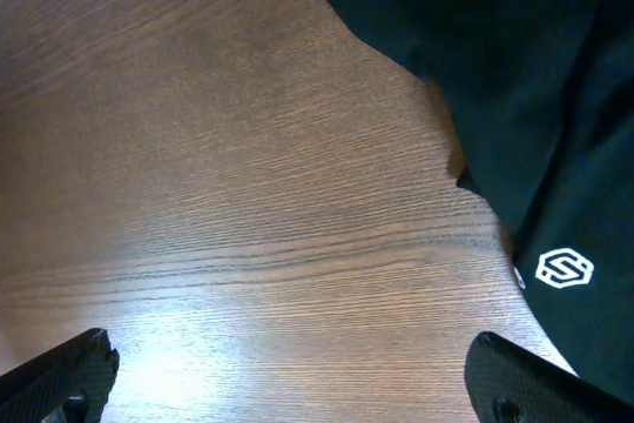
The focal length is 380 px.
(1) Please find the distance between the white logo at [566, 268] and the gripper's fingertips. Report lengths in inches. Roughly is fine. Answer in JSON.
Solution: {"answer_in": 6}
